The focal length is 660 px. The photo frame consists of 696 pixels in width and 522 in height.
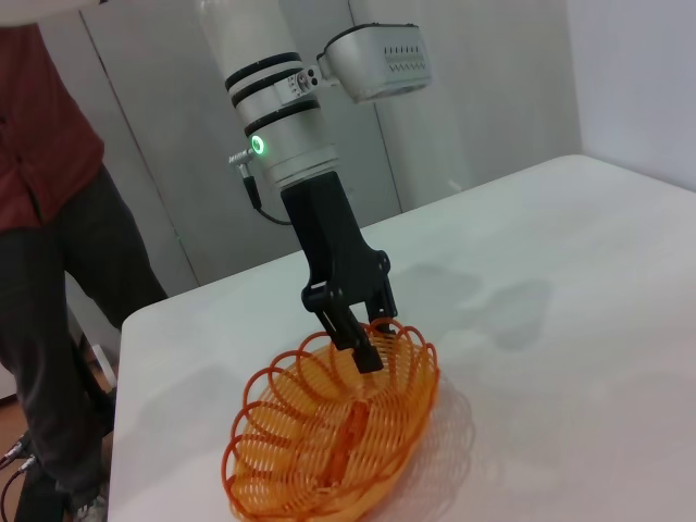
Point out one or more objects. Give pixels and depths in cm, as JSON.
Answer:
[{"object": "basket", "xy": [327, 436], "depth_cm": 44.7}]

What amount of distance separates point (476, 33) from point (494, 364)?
34.76 inches

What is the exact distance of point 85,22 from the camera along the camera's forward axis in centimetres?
168.9

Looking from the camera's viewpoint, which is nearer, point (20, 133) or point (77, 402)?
point (20, 133)

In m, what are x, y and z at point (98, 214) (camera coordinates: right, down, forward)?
(-0.487, -0.092, 1.258)

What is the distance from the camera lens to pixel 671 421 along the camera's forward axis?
42.3cm

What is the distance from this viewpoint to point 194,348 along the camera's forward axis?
651 mm

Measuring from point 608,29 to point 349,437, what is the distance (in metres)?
0.549

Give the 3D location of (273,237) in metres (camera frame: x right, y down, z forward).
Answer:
(-0.256, -0.080, 2.054)

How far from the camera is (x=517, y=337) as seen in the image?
540 mm

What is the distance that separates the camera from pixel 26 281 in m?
1.167

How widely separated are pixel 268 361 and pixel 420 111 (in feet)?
3.905

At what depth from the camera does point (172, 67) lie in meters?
1.766

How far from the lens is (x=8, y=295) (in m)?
1.161

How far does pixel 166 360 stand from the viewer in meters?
0.641

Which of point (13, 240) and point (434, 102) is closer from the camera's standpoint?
point (13, 240)

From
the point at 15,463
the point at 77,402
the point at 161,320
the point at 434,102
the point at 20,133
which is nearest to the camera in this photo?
the point at 161,320

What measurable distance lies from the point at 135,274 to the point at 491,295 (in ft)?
3.104
